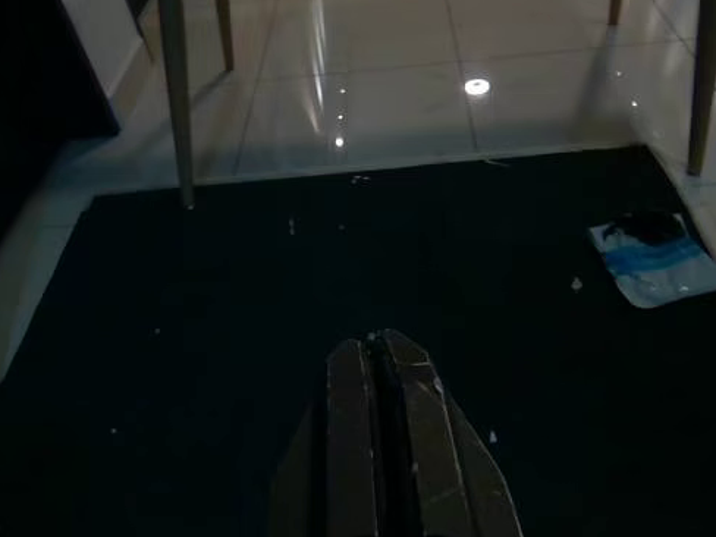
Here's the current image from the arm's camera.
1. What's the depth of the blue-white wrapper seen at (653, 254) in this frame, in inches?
I'd say 41.5 in.
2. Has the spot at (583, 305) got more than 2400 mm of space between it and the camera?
no
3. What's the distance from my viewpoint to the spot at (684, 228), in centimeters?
Somewhere near 109.0 cm.
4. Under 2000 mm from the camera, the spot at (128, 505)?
yes
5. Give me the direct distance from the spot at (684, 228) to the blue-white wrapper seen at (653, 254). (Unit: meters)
It comes to 0.093 m.
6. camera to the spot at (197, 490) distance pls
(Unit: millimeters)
I'd say 852 mm.
